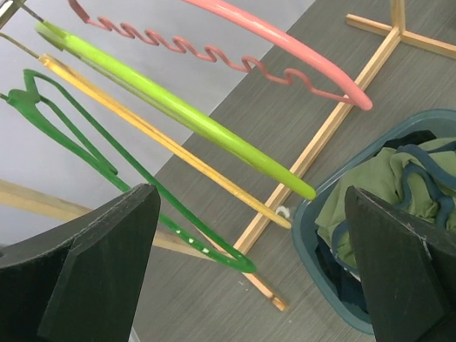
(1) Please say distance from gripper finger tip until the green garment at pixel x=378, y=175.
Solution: 37.0 centimetres
